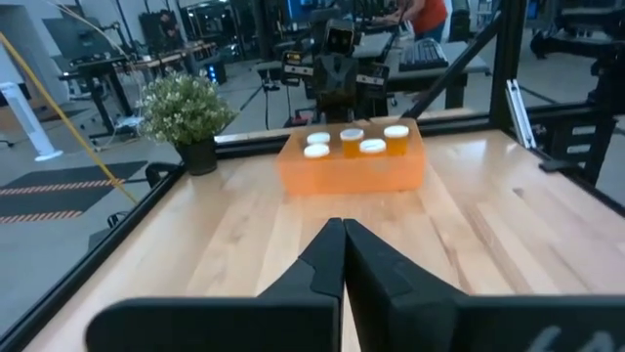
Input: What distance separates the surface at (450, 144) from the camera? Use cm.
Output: 66.6 cm
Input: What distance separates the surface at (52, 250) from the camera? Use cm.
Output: 200.5 cm
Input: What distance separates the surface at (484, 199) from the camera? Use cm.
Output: 47.6 cm
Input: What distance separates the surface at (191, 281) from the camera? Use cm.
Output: 40.9 cm
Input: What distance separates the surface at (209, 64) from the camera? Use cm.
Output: 454.3 cm
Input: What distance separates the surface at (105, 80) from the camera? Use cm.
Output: 362.3 cm
